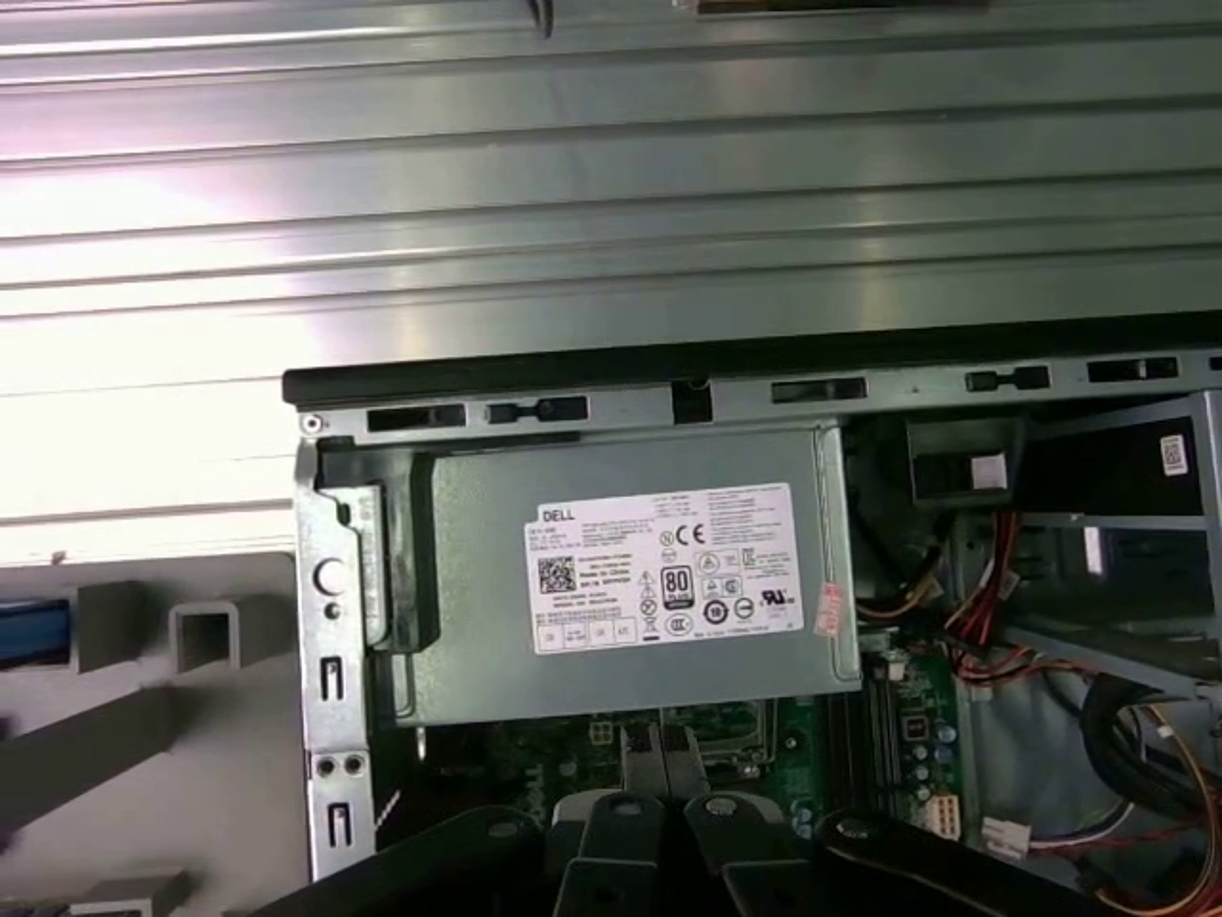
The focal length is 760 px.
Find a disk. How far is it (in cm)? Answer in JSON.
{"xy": [29, 633], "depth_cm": 30.2}
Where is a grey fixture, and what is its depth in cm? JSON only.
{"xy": [201, 633], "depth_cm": 33.7}
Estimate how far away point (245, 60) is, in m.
0.383
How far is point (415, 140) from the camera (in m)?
0.383
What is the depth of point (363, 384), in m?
0.206
